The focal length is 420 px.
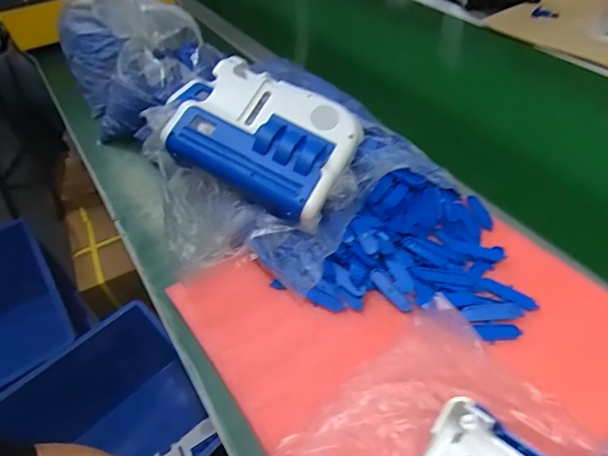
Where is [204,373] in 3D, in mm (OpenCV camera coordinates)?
(-92, 136, 400)

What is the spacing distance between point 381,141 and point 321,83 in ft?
0.48

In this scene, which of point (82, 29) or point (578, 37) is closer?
point (82, 29)

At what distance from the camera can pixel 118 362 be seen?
111.6cm

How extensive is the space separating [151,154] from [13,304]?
114.3 centimetres

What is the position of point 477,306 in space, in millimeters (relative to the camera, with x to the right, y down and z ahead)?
(168, 76, 394)

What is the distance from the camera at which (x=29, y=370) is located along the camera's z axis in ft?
3.07

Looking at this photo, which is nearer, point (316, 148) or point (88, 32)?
point (316, 148)

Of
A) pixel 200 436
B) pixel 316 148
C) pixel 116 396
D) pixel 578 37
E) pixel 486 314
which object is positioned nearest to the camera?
pixel 486 314

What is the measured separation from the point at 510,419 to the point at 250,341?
0.765 feet

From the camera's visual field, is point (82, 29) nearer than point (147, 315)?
Yes

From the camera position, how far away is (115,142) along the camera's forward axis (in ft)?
2.16

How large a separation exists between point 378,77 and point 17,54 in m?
0.96

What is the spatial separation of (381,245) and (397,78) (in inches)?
40.72

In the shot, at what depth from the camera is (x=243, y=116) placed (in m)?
0.46

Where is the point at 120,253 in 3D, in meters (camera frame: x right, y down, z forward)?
(-0.479, 0.066, 1.143)

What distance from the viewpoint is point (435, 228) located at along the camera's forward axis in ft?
1.53

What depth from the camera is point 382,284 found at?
0.42 m

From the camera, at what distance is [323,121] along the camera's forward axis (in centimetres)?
45.3

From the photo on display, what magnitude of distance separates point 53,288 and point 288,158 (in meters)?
1.19

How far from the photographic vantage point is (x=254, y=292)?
43.1 centimetres

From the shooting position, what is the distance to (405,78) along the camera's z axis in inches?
50.78

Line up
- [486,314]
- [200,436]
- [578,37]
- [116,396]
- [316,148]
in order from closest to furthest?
[486,314] → [316,148] → [578,37] → [200,436] → [116,396]
